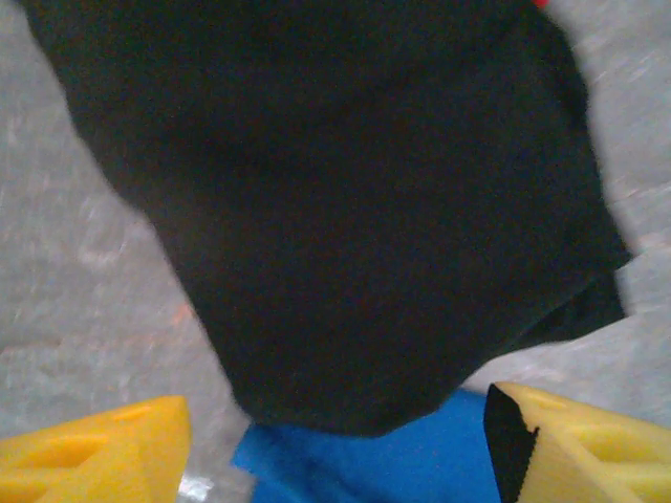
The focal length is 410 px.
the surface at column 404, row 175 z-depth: 19 cm
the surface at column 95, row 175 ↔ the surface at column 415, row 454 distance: 23 cm
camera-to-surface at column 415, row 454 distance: 22 cm
